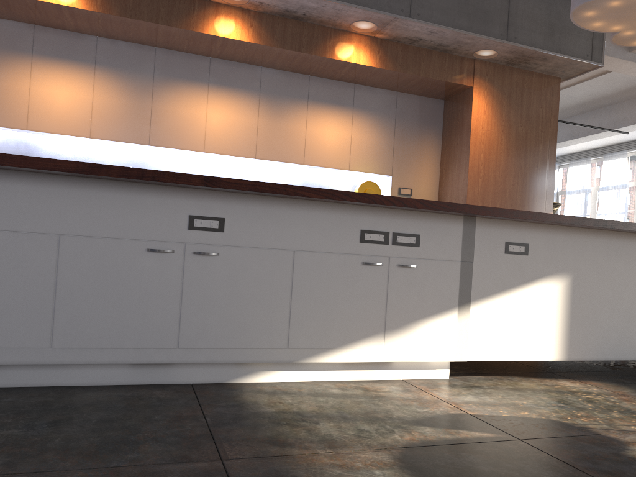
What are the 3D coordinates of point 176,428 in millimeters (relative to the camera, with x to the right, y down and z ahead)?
(-579, 625, 1936)

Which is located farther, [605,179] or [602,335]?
[605,179]

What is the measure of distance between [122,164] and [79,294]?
3.05 meters

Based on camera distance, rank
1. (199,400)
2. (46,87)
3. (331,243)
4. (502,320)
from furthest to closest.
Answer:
(46,87), (502,320), (331,243), (199,400)

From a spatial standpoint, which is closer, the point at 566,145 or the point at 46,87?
the point at 46,87

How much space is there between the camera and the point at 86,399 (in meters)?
2.22

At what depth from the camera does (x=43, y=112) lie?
4665mm

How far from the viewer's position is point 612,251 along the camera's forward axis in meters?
3.41

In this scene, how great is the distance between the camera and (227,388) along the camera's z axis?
2.54 m

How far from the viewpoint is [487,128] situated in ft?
18.3

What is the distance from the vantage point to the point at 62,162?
2.23 meters

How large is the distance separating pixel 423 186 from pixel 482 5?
1846 millimetres

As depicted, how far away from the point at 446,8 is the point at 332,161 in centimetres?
175

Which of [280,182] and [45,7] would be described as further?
[280,182]

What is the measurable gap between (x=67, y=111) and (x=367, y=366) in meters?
3.58

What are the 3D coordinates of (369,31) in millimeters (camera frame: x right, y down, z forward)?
(251, -1995, 5006)

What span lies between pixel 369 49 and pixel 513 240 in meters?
2.77

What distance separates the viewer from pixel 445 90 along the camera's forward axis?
225 inches

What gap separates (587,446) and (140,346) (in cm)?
187

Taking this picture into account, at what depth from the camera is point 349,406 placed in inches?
93.1

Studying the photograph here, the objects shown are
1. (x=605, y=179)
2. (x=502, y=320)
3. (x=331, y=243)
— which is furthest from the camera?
(x=605, y=179)

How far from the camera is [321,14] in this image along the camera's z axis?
186 inches

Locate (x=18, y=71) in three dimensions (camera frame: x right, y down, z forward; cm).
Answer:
(-270, -150, 460)
